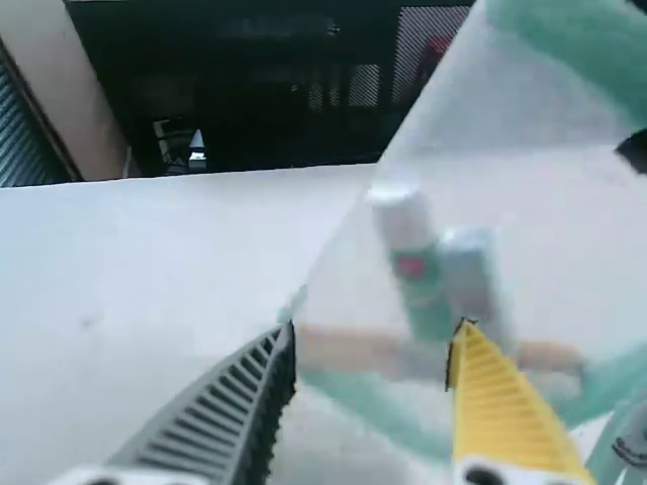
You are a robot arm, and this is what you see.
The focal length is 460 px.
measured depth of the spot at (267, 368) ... 10.8 cm
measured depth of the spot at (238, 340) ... 33.3 cm
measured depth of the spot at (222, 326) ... 34.4 cm
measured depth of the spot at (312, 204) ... 45.0 cm
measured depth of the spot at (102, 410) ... 29.8 cm
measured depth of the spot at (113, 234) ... 43.3 cm
